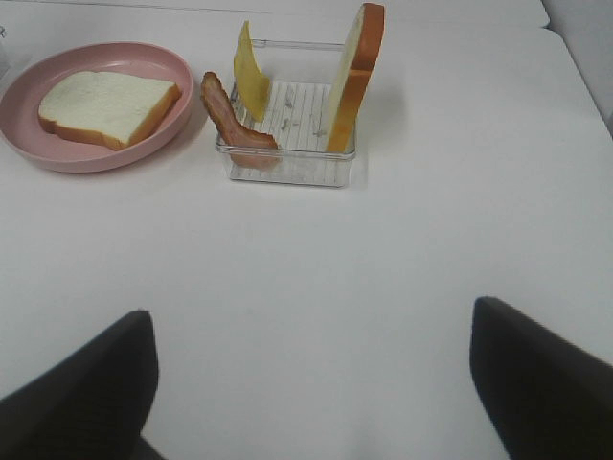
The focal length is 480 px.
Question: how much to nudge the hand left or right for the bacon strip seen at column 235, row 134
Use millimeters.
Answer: left 61 mm

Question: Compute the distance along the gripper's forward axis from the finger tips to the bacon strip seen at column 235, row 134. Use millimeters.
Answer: ~354 mm

